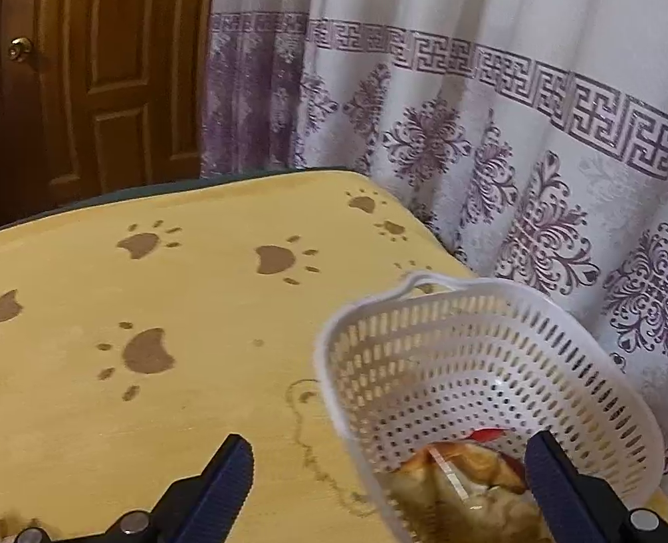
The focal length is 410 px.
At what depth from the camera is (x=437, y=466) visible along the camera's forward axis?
0.487 feet

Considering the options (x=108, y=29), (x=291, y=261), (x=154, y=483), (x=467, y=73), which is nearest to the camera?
(x=154, y=483)

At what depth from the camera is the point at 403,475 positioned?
0.145 metres

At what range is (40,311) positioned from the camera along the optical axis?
28.5 centimetres

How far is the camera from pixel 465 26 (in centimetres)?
42.3

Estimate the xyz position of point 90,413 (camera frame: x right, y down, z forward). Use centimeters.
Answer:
(-16.3, 8.5, 22.2)

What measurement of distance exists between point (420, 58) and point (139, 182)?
1084 mm

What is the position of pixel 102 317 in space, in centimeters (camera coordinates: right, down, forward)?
(-18.7, 3.0, 29.0)

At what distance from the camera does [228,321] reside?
0.301 meters

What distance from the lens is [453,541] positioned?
134 mm

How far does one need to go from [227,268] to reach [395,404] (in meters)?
0.188

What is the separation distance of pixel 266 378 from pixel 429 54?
399 mm

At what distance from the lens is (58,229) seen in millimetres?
374

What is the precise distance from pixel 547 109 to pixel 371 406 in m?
0.316

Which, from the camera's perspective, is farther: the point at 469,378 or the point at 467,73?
the point at 467,73

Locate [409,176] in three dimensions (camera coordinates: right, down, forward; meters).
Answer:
(0.098, -0.129, 0.533)

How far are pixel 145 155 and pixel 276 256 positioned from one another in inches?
41.46

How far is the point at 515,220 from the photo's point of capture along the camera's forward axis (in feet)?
1.135

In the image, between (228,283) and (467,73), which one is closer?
(228,283)

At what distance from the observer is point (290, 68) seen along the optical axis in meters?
0.813

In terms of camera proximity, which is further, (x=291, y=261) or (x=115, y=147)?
(x=115, y=147)

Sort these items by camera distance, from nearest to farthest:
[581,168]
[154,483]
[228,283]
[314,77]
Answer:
[154,483], [581,168], [228,283], [314,77]

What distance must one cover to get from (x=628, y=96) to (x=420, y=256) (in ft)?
0.803
